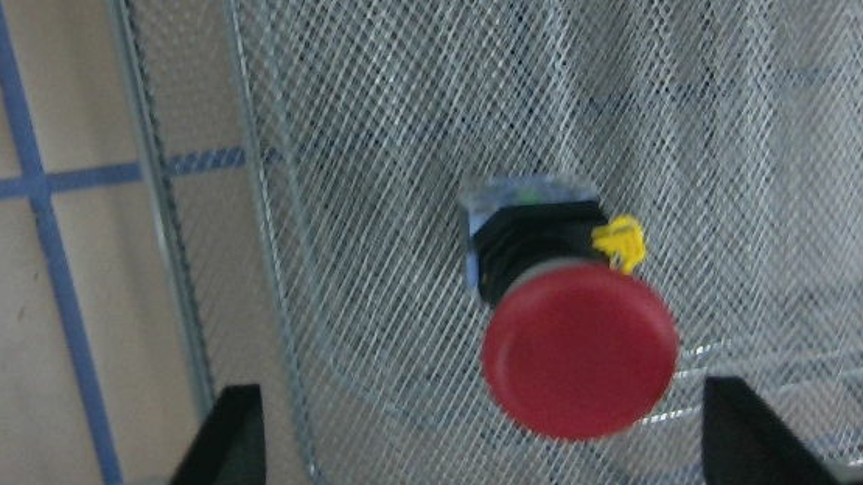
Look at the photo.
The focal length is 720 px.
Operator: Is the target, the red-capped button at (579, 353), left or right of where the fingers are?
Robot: right
